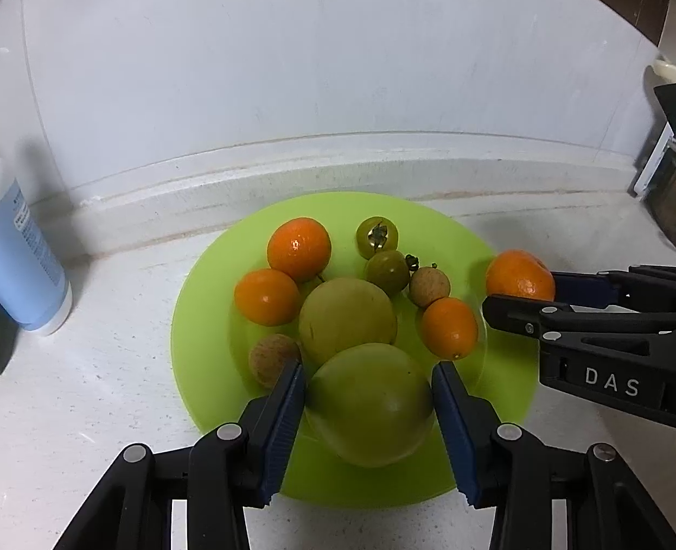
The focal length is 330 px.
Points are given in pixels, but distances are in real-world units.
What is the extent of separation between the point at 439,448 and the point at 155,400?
0.516 feet

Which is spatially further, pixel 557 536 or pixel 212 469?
pixel 557 536

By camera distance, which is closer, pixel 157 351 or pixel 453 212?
pixel 157 351

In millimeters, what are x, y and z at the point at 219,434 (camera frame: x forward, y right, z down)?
(75, -31, 40)

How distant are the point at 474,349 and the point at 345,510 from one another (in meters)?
0.117

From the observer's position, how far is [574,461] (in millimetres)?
58

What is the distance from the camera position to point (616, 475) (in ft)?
0.146

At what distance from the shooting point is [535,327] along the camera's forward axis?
0.129 m

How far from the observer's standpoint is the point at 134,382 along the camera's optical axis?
0.169 metres

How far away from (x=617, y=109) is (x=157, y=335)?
0.541m

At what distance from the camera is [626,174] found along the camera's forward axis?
0.350 m

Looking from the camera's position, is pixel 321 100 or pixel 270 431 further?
pixel 321 100

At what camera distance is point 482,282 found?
21.3 cm

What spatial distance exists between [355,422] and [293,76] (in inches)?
8.55

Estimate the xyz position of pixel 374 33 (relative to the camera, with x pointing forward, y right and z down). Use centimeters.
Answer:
(19.0, 2.2, -17.1)

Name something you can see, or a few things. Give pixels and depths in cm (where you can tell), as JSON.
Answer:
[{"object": "lime-green plate", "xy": [199, 328], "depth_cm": 17.8}, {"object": "large orange", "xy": [519, 277], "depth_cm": 15.6}, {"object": "large green fruit", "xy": [372, 404], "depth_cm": 9.8}, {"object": "yellow-green fruit", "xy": [348, 326], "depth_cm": 14.9}, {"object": "blue-and-white pump bottle", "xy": [4, 241]}]

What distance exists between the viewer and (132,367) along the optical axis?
0.176 metres

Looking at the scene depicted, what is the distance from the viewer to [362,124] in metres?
0.247
